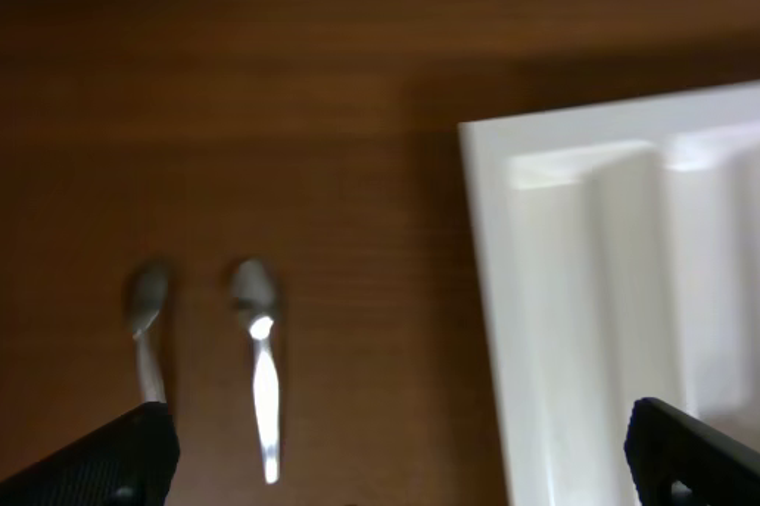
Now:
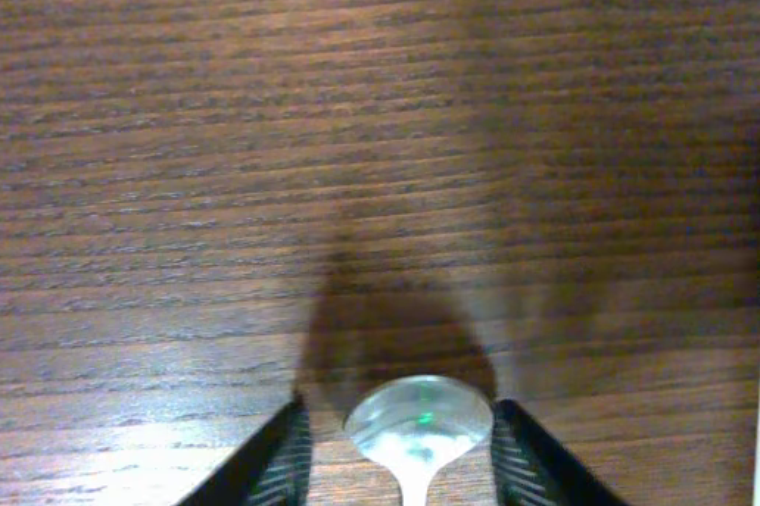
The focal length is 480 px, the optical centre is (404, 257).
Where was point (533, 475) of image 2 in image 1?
on the gripper
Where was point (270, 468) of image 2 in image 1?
on the gripper
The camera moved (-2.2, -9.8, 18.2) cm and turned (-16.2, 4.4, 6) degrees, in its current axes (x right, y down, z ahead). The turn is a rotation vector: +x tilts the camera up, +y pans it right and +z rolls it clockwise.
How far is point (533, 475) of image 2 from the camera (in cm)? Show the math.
Same point in image 1: it moves with the camera, so can't triangulate
Depth: about 6.7 cm
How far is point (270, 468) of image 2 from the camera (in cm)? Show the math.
Same point in image 1: it moves with the camera, so can't triangulate
Depth: about 6.8 cm
